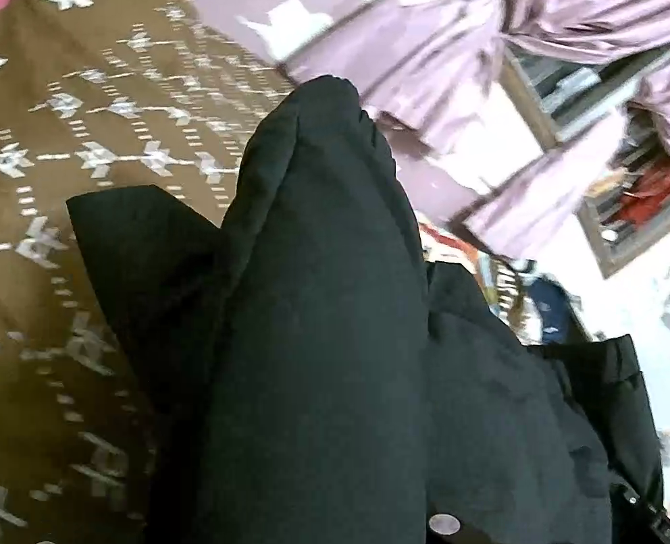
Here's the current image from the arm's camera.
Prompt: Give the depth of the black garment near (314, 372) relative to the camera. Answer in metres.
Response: It's roughly 0.090 metres from the lens.

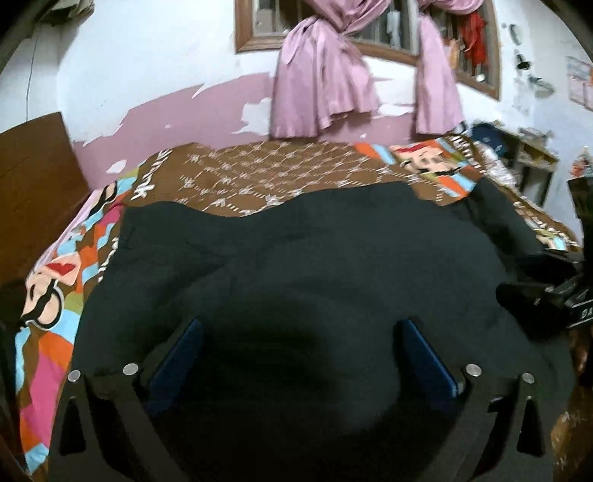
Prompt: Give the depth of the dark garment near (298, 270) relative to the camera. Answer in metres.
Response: It's roughly 0.136 metres from the lens.

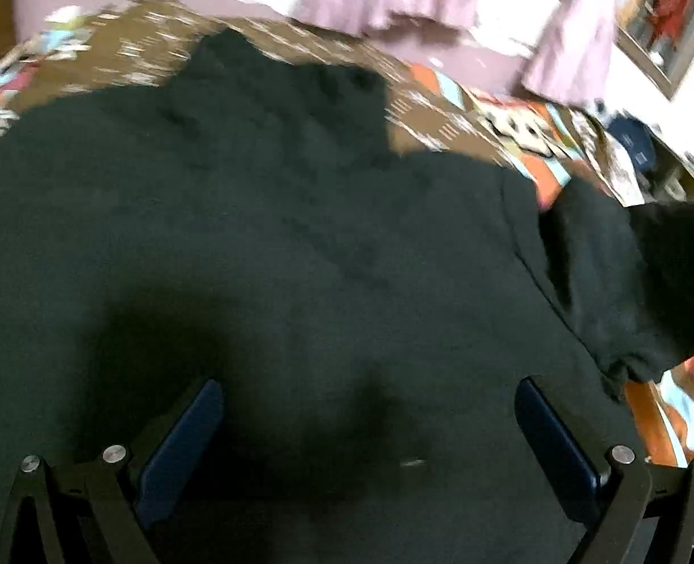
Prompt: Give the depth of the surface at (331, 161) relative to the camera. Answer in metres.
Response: It's roughly 0.228 metres from the lens.

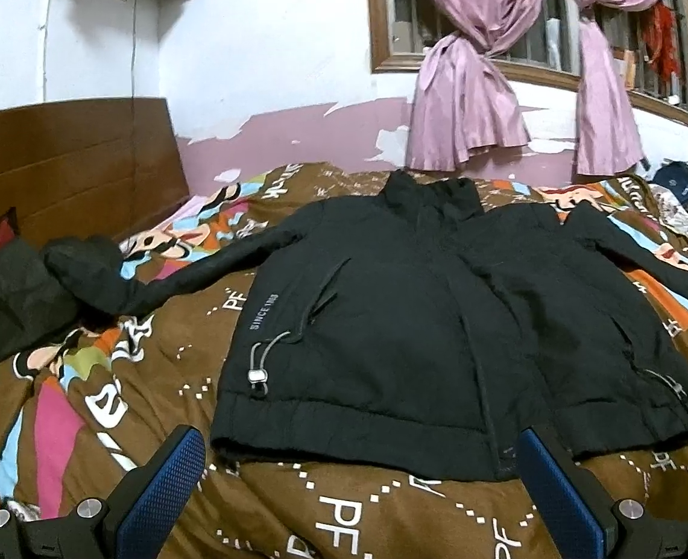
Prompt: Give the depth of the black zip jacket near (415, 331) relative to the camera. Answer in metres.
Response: It's roughly 0.252 metres from the lens.

